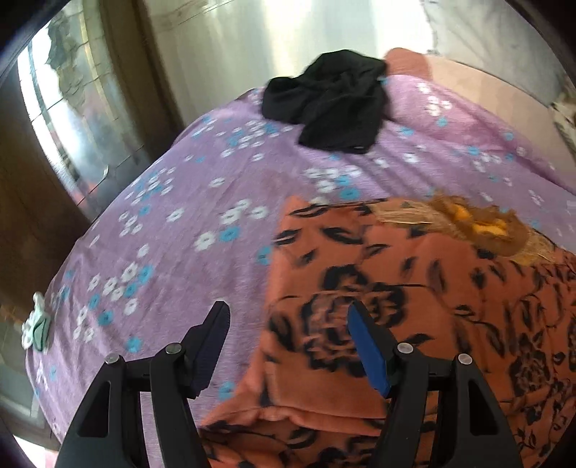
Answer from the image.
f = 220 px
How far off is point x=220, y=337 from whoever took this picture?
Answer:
Around 9.7 centimeters.
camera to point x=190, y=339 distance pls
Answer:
The camera is 7.9 centimeters from point x=190, y=339.
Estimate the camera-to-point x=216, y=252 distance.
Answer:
Maybe 22.0 centimeters.
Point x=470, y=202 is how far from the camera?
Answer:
The depth is 21.1 centimeters.
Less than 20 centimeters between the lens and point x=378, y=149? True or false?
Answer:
false
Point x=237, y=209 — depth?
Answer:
I'd say 26.1 centimeters.
